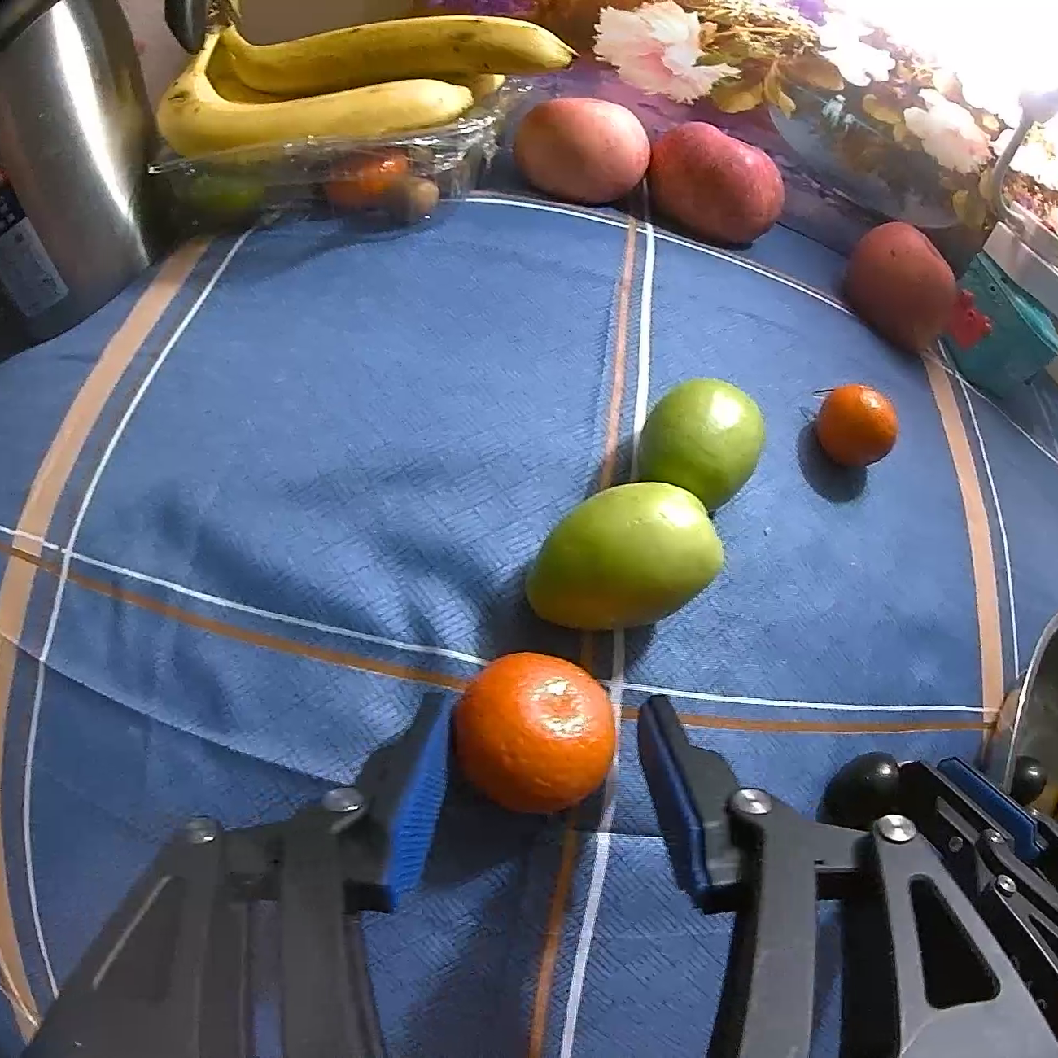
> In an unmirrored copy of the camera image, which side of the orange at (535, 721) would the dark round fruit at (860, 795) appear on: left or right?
right
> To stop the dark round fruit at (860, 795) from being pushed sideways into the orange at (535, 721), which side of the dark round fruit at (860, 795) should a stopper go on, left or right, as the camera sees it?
left
